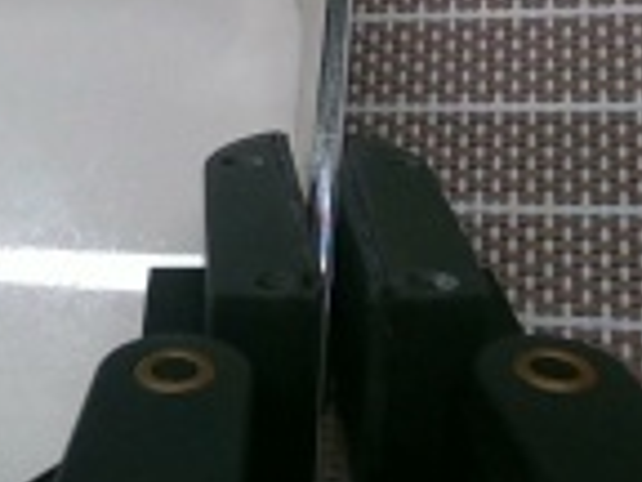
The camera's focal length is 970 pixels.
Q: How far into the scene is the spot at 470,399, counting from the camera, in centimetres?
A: It's 7.5 centimetres away.
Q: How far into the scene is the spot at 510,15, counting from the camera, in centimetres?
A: It's 11.8 centimetres away.
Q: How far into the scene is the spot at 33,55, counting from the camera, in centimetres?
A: It's 11.9 centimetres away.
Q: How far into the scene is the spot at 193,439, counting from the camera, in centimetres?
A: It's 6.1 centimetres away.
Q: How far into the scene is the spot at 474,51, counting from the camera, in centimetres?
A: It's 11.7 centimetres away.
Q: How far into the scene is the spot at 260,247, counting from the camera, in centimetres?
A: It's 7.6 centimetres away.
